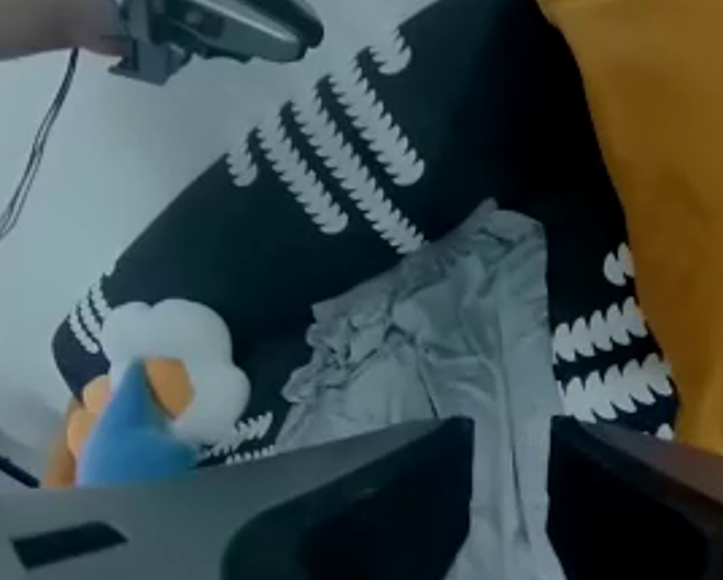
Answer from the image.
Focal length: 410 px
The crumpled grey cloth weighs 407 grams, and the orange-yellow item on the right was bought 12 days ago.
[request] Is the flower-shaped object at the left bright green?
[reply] No, it is white with an orange centre.
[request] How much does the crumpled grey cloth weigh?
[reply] The crumpled grey cloth weighs 407 grams.
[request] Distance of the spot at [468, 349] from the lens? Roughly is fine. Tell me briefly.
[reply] Roughly 43 cm from the viewpoint.
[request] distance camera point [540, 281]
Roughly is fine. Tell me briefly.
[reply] It's 40 cm away.
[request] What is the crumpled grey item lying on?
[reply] It is lying on a black item with white leaf-like patterns.
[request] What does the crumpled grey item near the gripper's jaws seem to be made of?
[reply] It seems to be made of thin, soft fabric.
